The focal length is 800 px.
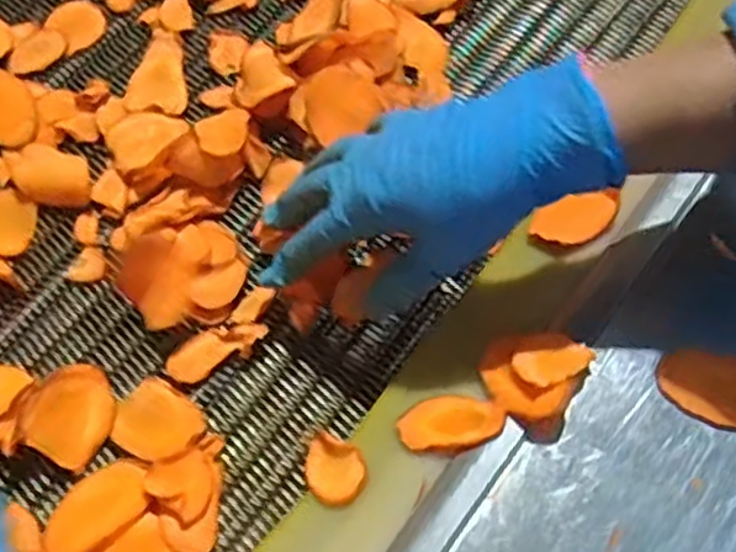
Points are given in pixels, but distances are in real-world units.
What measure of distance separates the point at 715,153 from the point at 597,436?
13.3 centimetres

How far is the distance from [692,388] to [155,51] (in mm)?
396

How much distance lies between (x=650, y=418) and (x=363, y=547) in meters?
0.143

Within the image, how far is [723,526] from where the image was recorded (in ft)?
1.142

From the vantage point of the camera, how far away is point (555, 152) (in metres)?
0.328

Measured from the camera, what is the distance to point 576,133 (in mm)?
324

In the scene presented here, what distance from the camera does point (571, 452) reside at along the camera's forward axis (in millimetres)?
363

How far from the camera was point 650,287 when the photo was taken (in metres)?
0.406

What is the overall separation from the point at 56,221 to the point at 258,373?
0.535 ft

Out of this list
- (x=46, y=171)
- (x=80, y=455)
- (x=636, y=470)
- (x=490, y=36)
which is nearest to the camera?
(x=636, y=470)

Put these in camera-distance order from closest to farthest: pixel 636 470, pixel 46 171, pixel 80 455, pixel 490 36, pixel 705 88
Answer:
pixel 705 88 → pixel 636 470 → pixel 80 455 → pixel 46 171 → pixel 490 36

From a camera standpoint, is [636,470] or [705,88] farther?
[636,470]

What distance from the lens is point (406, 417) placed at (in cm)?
39.5

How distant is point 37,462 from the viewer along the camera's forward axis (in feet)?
1.358

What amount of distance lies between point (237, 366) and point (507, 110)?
20.5 cm

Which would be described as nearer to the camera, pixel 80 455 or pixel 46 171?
pixel 80 455

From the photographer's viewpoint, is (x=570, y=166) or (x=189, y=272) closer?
(x=570, y=166)

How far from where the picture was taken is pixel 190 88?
21.00 inches

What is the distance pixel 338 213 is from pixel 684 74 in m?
0.161

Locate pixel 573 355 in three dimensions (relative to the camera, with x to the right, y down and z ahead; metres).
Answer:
(0.094, 0.036, 0.368)

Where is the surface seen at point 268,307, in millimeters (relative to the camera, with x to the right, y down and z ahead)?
(-58, 18, 458)

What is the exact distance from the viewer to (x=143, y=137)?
501 millimetres

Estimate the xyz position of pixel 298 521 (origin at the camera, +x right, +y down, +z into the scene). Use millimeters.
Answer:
(-33, 119, 383)
